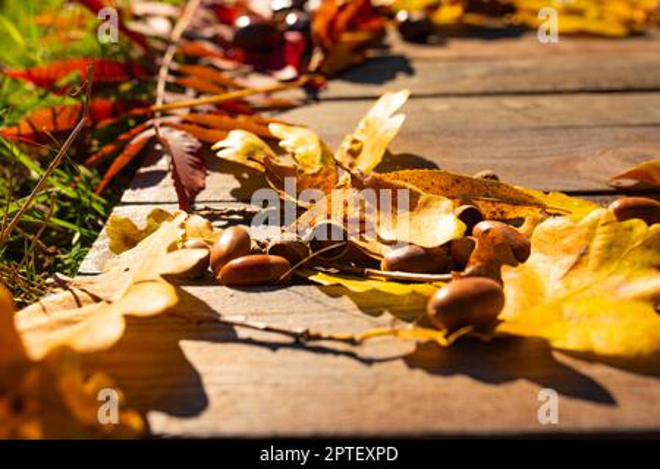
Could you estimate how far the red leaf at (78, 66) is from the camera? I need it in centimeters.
Approximately 58.2 cm
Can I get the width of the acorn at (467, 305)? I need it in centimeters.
Approximately 1.5 cm
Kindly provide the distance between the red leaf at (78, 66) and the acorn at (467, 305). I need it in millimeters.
Approximately 277 mm
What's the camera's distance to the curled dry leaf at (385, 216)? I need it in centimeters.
Approximately 41.9 cm
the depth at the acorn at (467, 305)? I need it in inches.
Approximately 14.5 in
